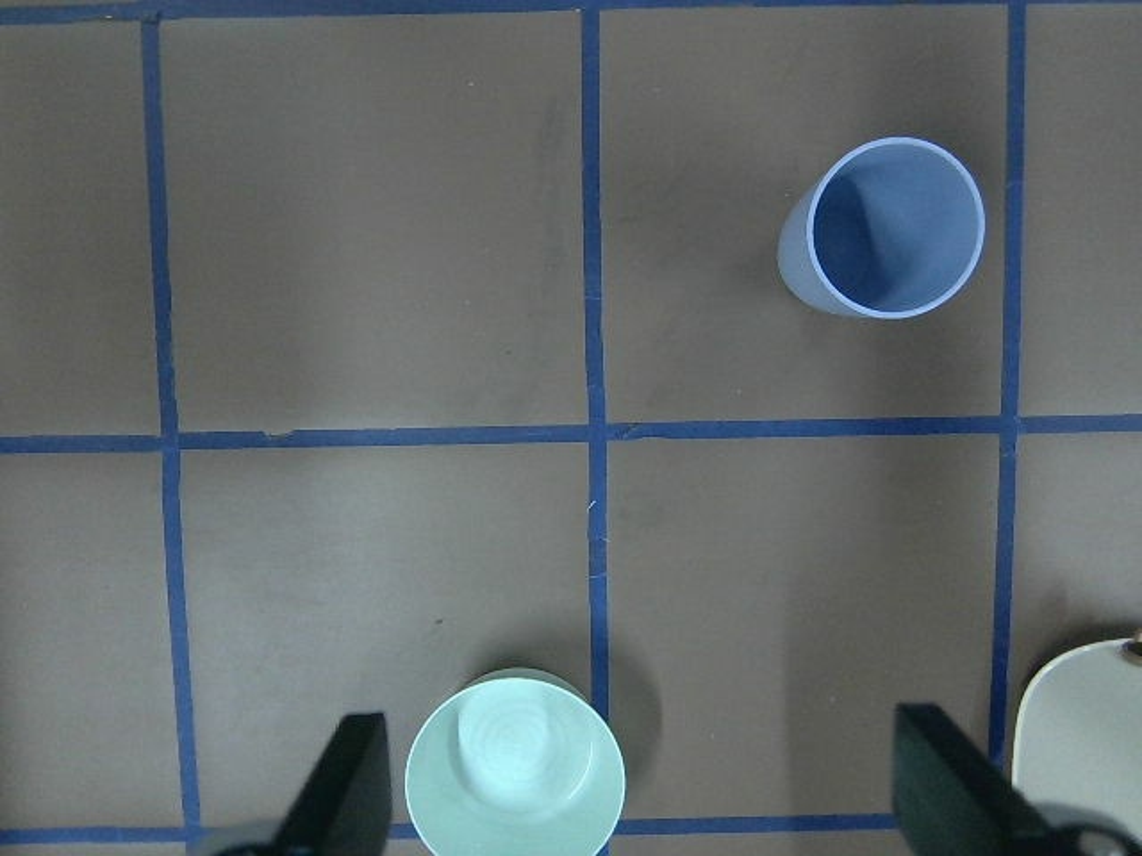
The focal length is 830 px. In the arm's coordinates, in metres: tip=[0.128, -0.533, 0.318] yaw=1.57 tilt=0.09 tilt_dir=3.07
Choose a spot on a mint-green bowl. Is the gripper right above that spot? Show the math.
Mint-green bowl: at (516, 767)
Spot straight below the gripper: (594, 514)
Error right in the picture ≈ -0.048 m
Error up in the picture ≈ -0.150 m
Picture right, in the arm's axes = (cos(yaw), sin(yaw)) = (cos(1.57), sin(1.57)) = (0.001, 1.000)
Picture up, in the arm's axes = (-sin(yaw), cos(yaw)) = (-1.000, 0.001)
Move = error right * picture right + error up * picture up = -0.048 * (0.001, 1.000) + (-0.150) * (-1.000, 0.001) = (0.150, -0.048) m
New position = tip + move = (0.128, -0.533) + (0.150, -0.048) = (0.278, -0.581) m
Length of the move = sqrt(0.150^2 + (-0.048)^2) = 0.157 m
Lined up (within 0.02 m)? 0.157 >= 0.02, so no
